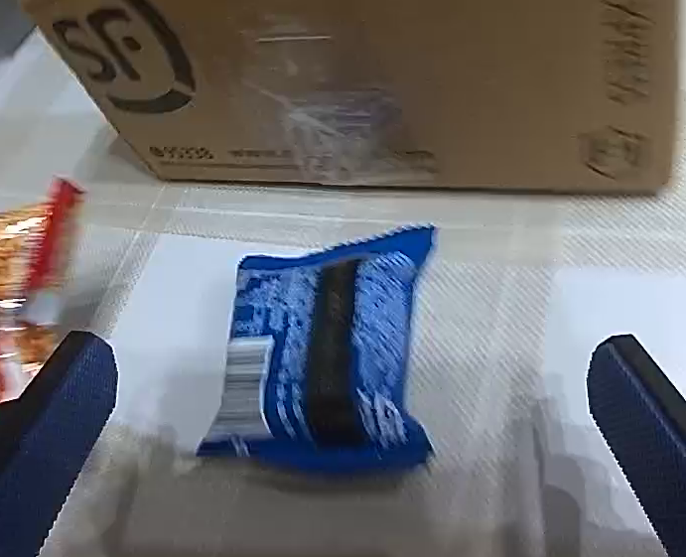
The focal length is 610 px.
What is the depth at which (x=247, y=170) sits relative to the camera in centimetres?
23.7

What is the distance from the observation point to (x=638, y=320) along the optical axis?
6.43 inches

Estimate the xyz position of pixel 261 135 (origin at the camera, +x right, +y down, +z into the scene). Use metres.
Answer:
(-0.029, -0.051, 0.214)

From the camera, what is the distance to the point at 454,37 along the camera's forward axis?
0.15 metres

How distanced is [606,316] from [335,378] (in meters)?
0.08

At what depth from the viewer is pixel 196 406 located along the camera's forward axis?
0.653ft

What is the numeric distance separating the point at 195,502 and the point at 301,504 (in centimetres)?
3.6

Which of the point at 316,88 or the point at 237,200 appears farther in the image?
the point at 237,200

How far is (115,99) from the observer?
0.728ft

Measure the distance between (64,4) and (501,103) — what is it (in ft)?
0.49

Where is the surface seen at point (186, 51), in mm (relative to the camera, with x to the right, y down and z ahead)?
(-52, -73, 185)

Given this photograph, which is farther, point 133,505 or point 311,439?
point 133,505

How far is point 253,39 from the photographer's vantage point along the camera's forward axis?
172 millimetres

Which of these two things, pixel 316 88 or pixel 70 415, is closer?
pixel 70 415

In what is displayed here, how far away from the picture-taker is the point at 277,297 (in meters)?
0.19

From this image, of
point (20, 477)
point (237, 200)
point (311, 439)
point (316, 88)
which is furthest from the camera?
point (237, 200)

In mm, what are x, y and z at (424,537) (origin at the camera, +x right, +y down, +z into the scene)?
(21, 70, 153)

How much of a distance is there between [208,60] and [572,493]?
16.9cm

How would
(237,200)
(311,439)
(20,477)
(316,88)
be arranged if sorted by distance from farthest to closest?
(237,200) > (316,88) > (311,439) > (20,477)

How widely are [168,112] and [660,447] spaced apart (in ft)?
0.65

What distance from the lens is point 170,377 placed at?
209mm

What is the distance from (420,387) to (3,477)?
127mm

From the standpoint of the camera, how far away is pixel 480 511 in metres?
0.15
